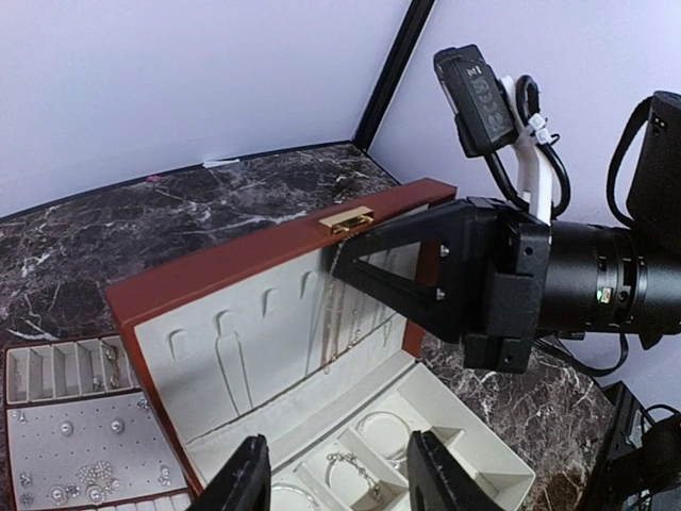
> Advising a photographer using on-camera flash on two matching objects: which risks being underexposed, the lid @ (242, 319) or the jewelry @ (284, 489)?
the jewelry
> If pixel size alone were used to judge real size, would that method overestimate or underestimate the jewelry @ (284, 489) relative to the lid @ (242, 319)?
underestimate
